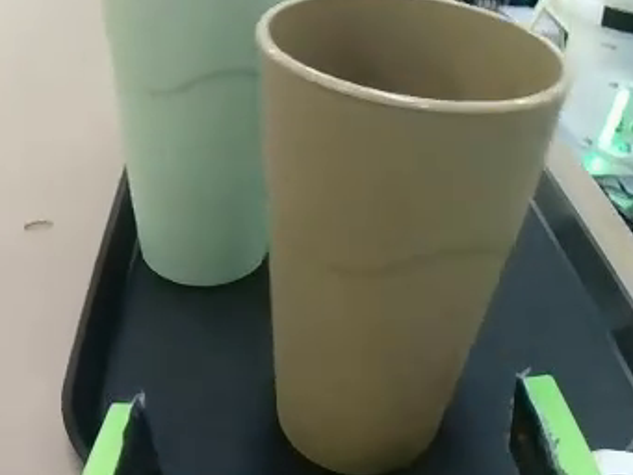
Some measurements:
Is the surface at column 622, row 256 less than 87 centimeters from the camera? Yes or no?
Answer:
yes
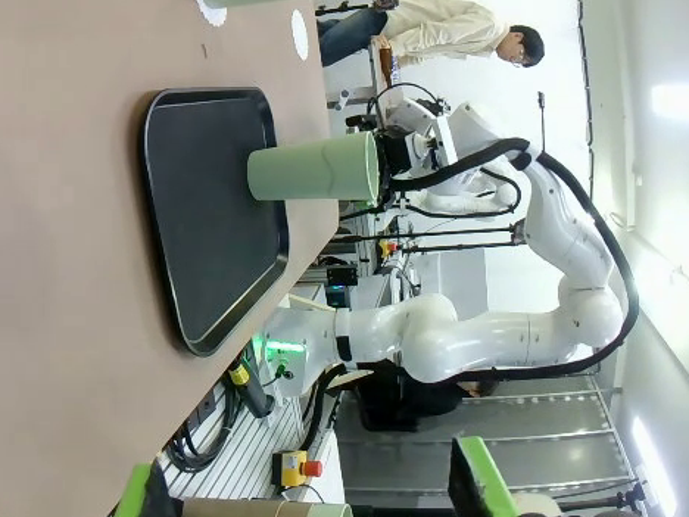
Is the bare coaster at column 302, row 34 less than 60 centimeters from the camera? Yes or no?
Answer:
no
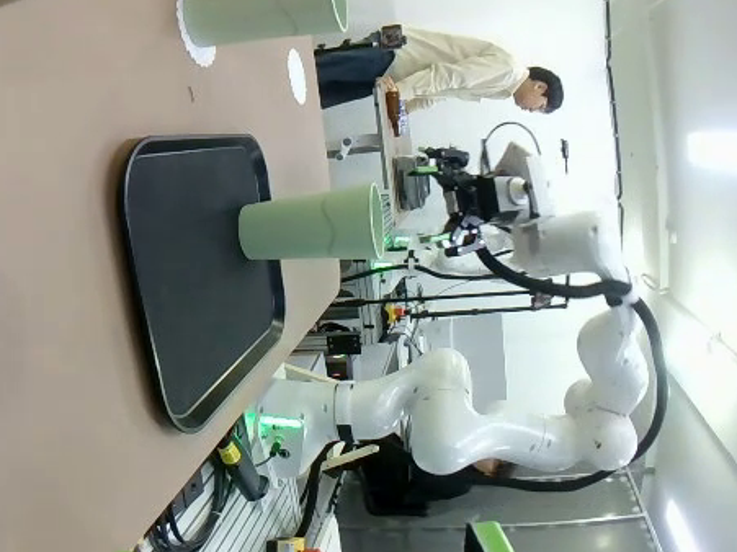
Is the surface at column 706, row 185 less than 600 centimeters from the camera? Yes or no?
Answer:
yes
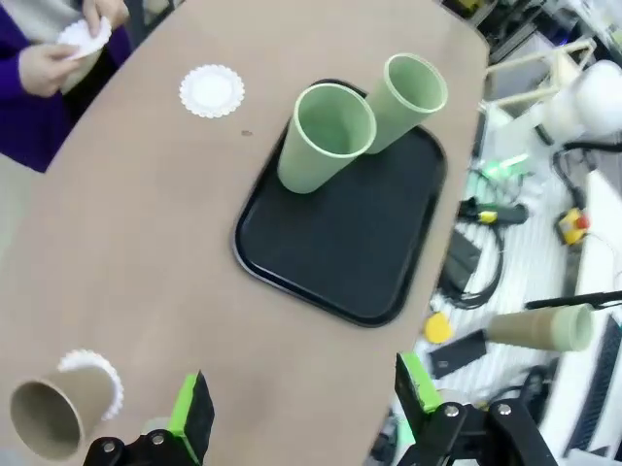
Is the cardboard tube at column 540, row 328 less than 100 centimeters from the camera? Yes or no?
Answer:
yes
